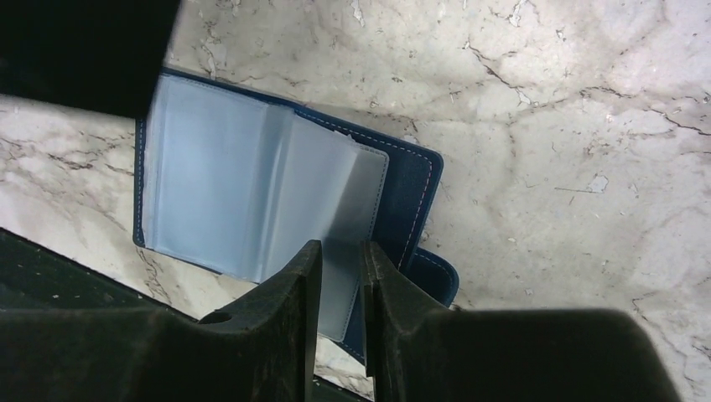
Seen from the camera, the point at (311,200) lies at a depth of 6.9 in.
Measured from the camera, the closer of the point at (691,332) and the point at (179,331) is the point at (179,331).
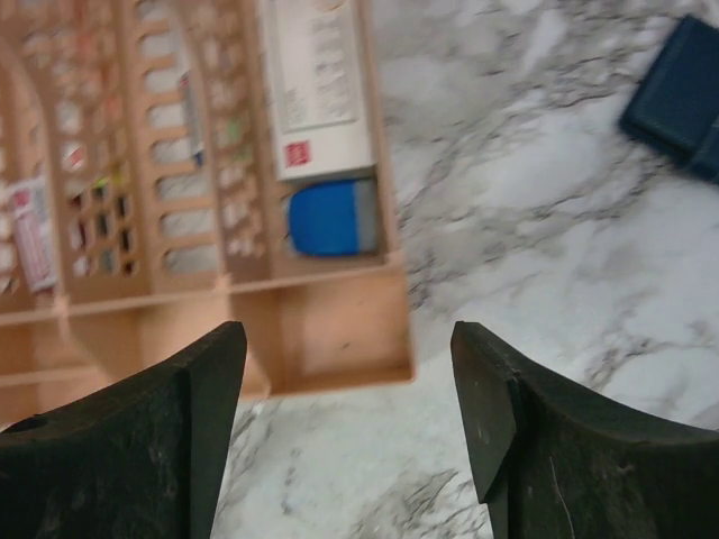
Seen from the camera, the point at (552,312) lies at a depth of 11.6 in.
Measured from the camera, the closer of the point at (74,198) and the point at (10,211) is the point at (74,198).
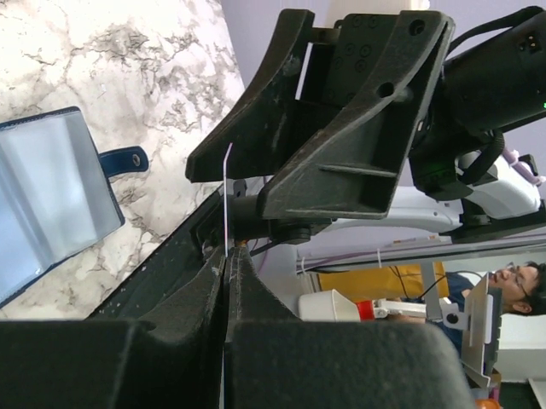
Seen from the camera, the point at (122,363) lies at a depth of 1.2 in.
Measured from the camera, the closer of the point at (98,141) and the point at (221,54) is the point at (98,141).
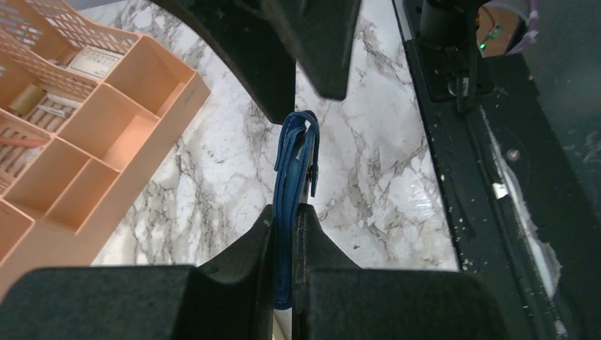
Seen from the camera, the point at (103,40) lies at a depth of 17.7 in.
